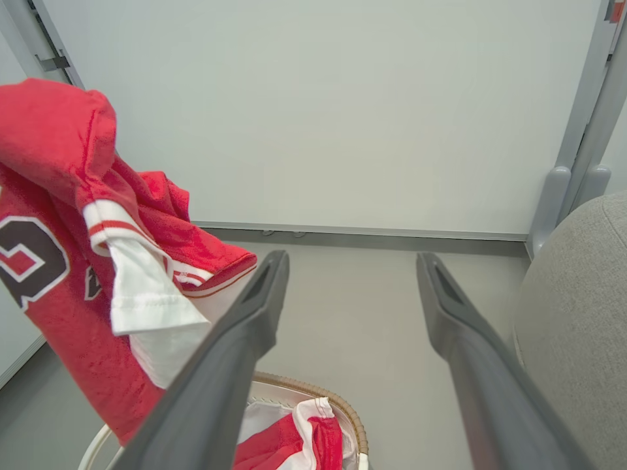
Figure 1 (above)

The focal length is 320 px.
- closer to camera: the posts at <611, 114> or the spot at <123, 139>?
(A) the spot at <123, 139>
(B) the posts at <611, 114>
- B
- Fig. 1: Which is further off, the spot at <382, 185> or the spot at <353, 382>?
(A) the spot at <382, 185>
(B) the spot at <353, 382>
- A
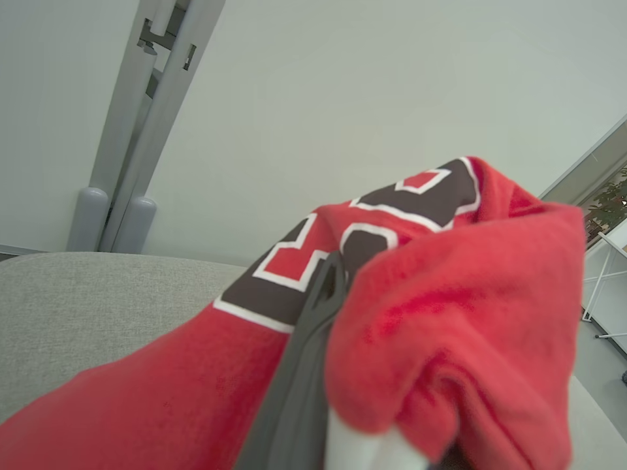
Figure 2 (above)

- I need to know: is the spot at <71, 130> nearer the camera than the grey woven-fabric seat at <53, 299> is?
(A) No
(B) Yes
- A
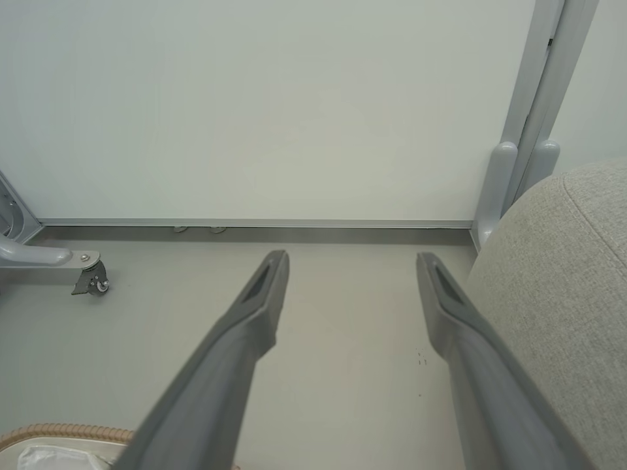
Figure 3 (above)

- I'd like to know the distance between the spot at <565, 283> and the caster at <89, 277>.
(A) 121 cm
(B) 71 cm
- B
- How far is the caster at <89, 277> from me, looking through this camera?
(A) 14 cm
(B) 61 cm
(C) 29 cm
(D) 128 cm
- B
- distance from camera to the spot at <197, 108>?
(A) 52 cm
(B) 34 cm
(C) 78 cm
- A
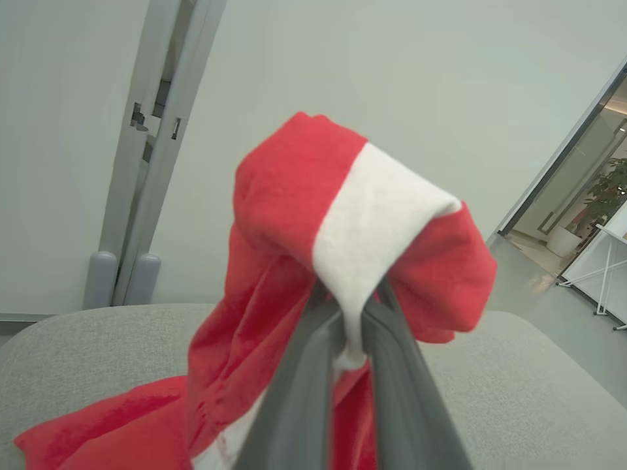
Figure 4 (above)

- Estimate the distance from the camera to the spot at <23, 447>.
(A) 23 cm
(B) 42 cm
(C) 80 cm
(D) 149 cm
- A
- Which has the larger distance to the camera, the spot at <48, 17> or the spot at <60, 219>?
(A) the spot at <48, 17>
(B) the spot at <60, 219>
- B
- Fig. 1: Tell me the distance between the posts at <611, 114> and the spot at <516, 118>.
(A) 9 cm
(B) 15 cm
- B
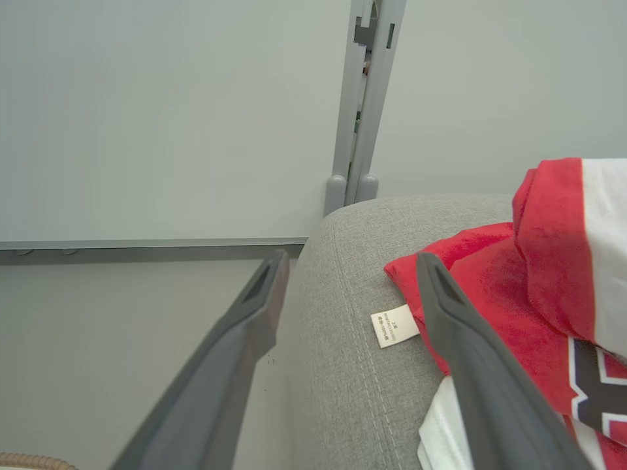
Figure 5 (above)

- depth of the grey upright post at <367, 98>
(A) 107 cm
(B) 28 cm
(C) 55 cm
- C
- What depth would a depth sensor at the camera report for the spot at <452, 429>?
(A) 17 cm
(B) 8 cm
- A
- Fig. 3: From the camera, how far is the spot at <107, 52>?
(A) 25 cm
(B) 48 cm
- B
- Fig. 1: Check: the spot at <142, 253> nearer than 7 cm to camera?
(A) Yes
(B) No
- B
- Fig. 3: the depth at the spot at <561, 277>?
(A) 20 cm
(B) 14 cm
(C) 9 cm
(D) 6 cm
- A
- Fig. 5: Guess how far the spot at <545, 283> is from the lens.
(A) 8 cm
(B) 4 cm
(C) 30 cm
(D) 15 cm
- D
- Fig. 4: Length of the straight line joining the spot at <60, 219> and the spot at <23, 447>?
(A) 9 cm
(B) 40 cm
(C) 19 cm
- B
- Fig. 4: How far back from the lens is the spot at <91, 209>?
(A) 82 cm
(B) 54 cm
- B
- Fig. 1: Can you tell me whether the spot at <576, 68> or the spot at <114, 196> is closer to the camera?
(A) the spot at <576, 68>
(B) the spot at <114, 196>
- B
